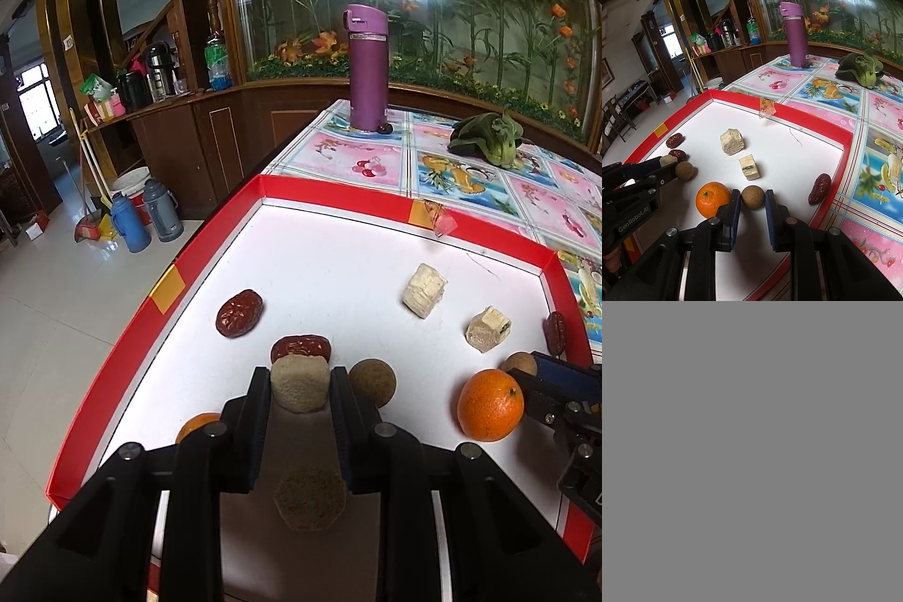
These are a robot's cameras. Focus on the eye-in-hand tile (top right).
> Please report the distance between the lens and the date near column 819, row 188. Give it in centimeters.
Estimated at 10.9 cm.
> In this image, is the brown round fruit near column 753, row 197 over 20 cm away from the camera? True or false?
false
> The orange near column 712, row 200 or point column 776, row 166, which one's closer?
The orange near column 712, row 200 is closest.
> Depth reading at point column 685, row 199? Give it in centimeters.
Approximately 13.6 cm.
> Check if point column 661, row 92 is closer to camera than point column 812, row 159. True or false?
false
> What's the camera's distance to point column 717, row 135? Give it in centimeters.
Maybe 19.5 cm.
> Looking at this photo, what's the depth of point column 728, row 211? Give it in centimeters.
8.6 cm, roughly.
